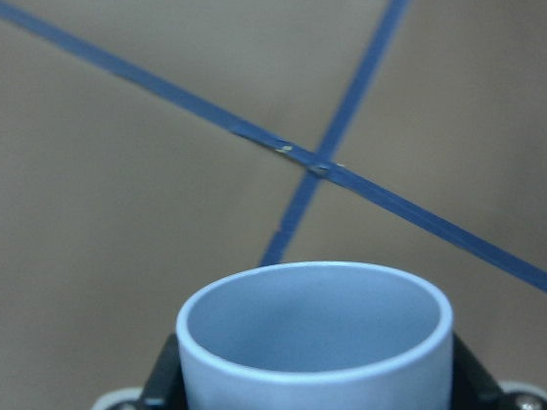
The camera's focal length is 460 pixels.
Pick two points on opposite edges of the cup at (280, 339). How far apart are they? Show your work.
True size: about 8.0 cm
Endpoints: (178, 339), (451, 339)
Apparent size = 451 - 178 = 273 px
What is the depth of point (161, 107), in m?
0.247
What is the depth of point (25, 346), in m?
0.231
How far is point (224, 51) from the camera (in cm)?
25.1
